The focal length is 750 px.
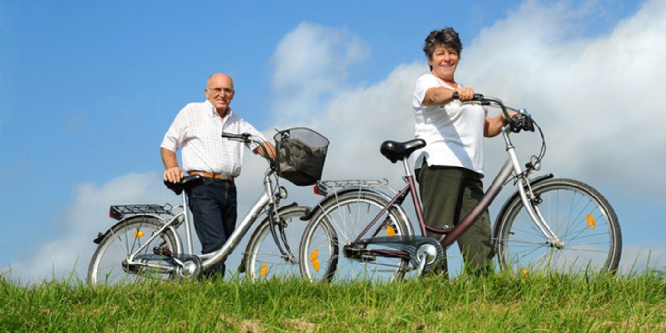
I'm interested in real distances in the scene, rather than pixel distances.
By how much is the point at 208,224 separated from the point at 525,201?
9.76 ft

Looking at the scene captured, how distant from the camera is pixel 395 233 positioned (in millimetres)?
6172

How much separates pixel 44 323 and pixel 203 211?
2272 mm

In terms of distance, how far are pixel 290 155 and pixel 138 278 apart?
5.32 feet

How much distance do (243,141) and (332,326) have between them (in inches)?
107

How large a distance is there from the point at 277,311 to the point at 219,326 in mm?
475

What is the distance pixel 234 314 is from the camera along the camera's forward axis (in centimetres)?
507

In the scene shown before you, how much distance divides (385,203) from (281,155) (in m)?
1.04

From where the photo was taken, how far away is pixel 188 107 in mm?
7500

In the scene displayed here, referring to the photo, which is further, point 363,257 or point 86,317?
point 363,257

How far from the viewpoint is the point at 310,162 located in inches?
253

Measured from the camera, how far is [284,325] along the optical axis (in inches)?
191

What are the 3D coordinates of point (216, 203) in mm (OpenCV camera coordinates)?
(-1127, 355, 7211)

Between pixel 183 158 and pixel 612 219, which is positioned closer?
pixel 612 219

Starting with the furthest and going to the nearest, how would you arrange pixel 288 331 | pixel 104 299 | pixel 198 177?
pixel 198 177 → pixel 104 299 → pixel 288 331

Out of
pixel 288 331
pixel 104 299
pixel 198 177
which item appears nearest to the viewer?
pixel 288 331

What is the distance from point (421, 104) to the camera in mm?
6145

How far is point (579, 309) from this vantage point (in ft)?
16.3

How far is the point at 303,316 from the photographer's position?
503 centimetres

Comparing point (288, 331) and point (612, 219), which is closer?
point (288, 331)

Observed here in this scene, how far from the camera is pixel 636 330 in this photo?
4.66 m

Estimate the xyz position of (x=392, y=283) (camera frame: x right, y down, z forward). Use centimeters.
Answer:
(44, 87, 555)

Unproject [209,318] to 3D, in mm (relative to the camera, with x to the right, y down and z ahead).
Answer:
(-812, 1004, 4934)
